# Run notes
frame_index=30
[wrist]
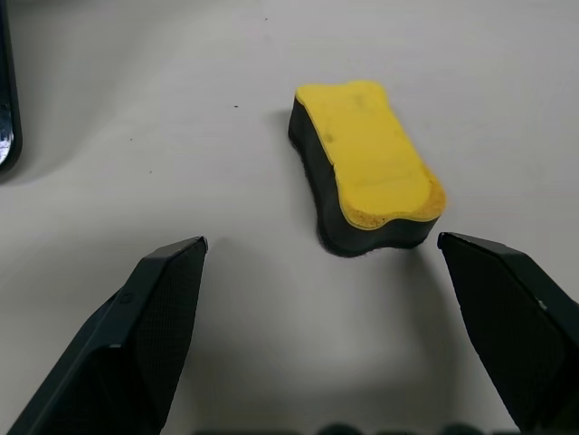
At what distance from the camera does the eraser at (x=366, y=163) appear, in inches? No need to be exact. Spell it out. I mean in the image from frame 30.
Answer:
Four inches.
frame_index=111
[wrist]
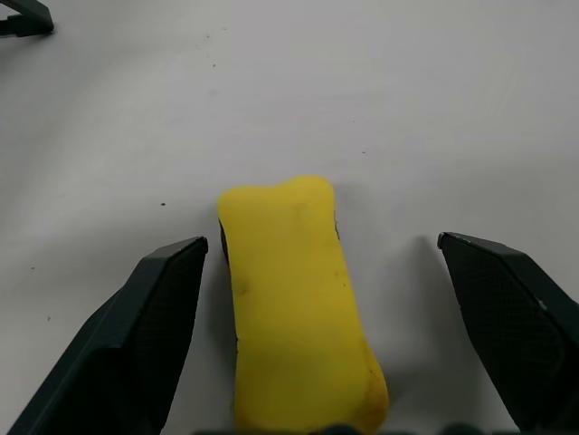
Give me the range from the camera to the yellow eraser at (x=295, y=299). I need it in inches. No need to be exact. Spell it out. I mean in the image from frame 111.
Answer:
Three inches.
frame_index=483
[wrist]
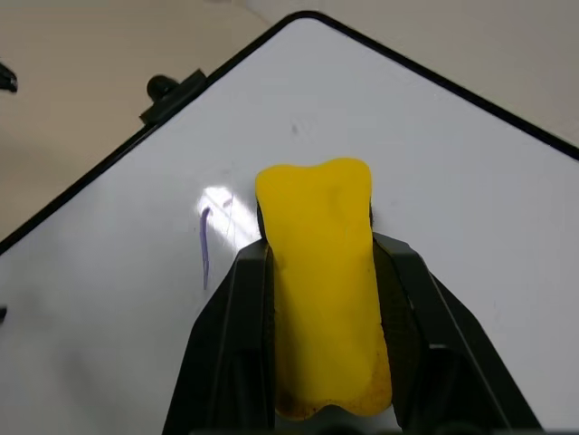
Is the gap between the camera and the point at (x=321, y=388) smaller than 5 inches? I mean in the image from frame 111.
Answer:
Yes.
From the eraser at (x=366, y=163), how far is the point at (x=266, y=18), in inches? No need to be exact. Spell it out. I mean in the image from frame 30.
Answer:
Five inches.
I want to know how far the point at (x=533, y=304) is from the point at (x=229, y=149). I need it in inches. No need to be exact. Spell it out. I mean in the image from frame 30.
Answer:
Four inches.
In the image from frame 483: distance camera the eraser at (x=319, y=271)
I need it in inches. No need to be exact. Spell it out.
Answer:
Four inches.
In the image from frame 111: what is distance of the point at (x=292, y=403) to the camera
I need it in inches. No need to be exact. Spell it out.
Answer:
Three inches.
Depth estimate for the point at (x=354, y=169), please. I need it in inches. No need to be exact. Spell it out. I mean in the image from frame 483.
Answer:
Four inches.
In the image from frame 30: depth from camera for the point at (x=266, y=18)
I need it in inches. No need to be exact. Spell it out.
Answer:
Seven inches.
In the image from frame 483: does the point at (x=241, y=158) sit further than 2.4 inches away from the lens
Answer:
Yes.
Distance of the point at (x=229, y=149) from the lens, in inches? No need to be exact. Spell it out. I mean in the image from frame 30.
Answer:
Five inches.
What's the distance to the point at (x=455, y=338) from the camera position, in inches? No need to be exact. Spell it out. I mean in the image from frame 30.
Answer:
Four inches.
